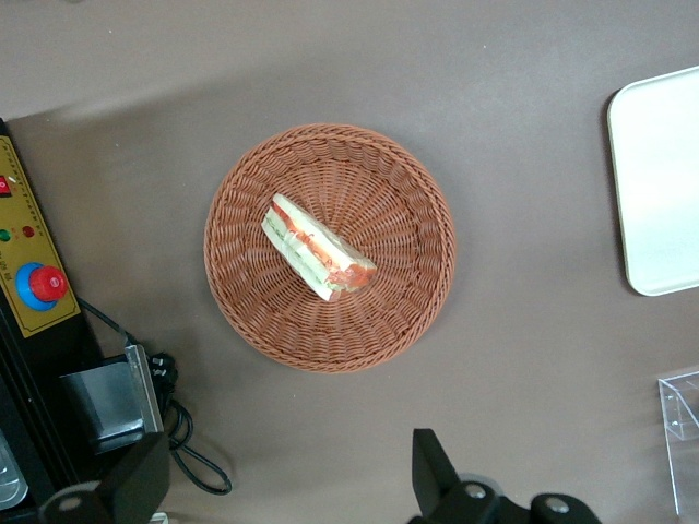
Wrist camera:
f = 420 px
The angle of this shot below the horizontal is 79 deg.
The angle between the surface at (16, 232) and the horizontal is 86 deg.
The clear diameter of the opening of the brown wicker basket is 0.274 m.
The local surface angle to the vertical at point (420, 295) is 30 deg.
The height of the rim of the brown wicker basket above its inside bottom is 0.041 m.
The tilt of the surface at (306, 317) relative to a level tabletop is 2 deg.
